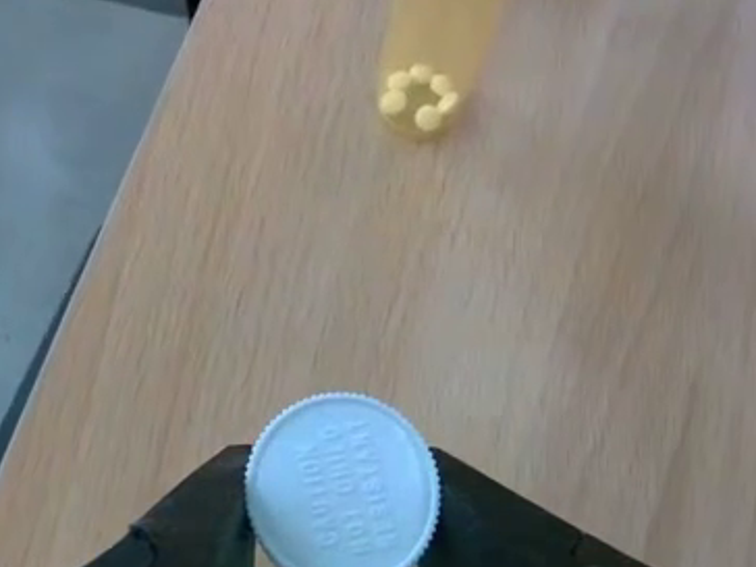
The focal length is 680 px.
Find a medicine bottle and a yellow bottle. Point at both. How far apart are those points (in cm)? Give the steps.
Medicine bottle: at (339, 493), depth ~ 8.6 cm
Yellow bottle: at (439, 34), depth ~ 15.2 cm
Difference across the image ~ 9.6 cm
Depth difference = 15.2 - 8.6 = 6.6 cm
Total distance = sqrt(difference across the image**2 + depth difference**2) = sqrt(9.6**2 + 6.6**2) = 11.6 cm
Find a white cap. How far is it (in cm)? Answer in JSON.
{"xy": [262, 528], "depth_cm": 8.5}
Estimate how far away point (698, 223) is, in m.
0.16
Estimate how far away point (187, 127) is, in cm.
17.2
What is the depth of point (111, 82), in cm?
132.1
